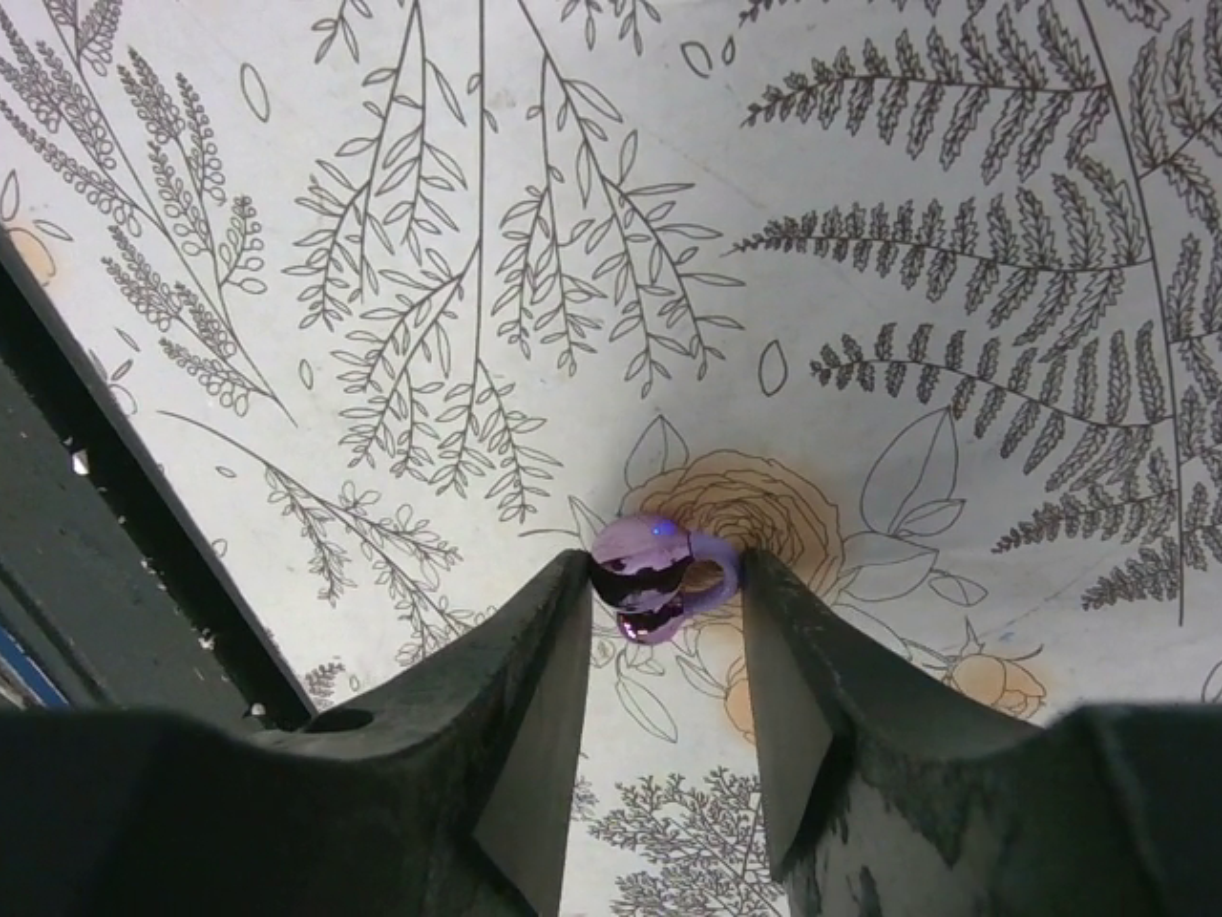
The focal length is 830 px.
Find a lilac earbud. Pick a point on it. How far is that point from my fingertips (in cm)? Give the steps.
Where the fingertips would meet: pixel (665, 569), depth ~ 14.9 cm
Lilac earbud: pixel (648, 549), depth ~ 14.0 cm
Forward = object depth - fingertip depth = 14.0 - 14.9 = -0.9 cm
Right of the fingertips ~ -0.3 cm
Down from the fingertips ~ -0.5 cm
Straight-line distance = sqrt(forward**2 + right**2 + down**2) = sqrt((-0.9)**2 + (-0.3)**2 + (-0.5)**2) = 1.1 cm
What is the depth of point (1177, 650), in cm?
14.3
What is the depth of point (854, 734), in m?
0.068
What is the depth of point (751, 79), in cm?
11.1
